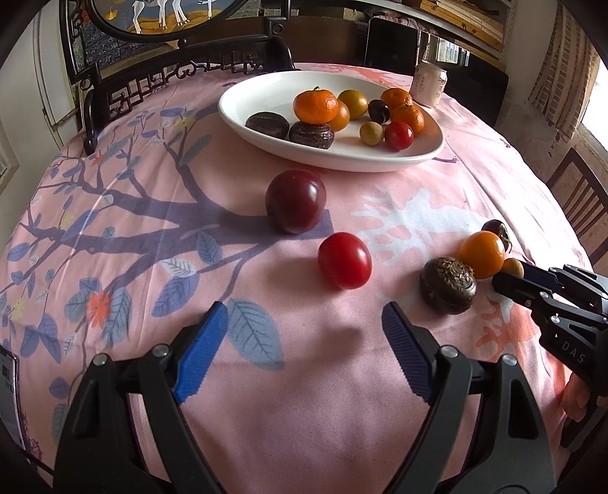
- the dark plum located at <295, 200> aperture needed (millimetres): 38
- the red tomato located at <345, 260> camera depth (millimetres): 120
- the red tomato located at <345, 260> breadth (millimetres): 30
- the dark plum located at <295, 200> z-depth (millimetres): 135
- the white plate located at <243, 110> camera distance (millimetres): 232
